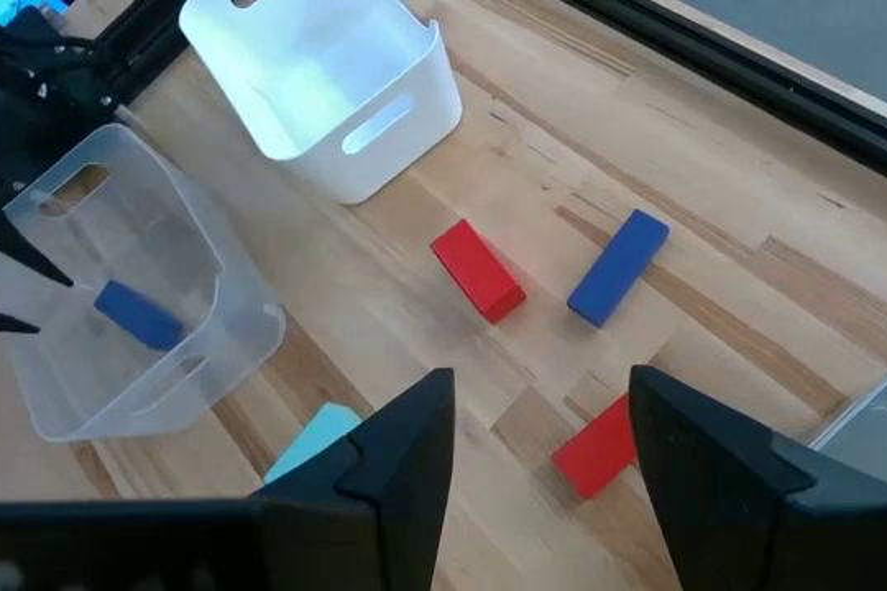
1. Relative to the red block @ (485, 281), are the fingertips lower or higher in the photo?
lower
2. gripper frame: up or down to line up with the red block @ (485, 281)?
down
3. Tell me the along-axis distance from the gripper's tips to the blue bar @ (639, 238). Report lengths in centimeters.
22.7
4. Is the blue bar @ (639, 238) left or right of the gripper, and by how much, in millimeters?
right 76
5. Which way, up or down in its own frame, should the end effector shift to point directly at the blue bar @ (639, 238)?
down
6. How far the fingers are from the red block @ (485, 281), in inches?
8.8
